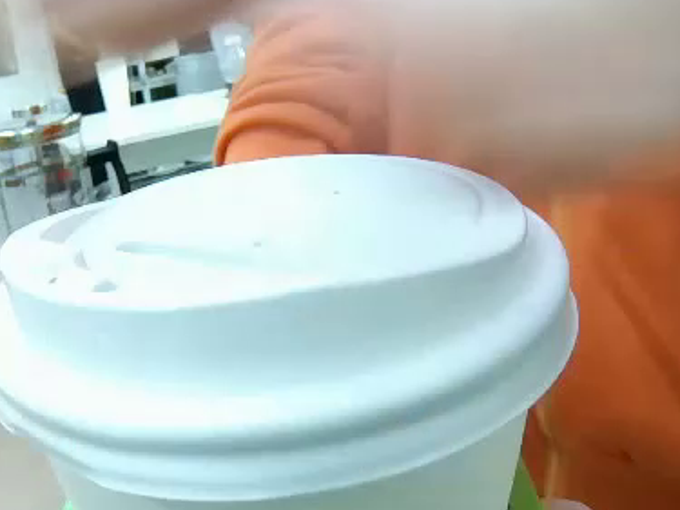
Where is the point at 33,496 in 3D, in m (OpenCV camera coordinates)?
(-0.167, 0.134, 0.322)

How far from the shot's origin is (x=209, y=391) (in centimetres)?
6.4

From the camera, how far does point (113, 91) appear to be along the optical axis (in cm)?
180.2

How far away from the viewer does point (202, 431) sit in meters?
0.062

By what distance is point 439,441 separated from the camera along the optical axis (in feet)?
0.223

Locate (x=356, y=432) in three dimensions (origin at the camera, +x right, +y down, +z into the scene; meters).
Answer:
(0.002, 0.018, 0.064)

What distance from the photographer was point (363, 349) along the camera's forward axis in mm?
65

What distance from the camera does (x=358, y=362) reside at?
0.065m

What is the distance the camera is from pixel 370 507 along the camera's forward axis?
7.2 cm

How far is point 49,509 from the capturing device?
312 mm

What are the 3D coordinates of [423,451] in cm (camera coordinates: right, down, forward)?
(0.9, 2.0, 6.7)

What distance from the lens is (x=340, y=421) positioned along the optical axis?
0.207 ft
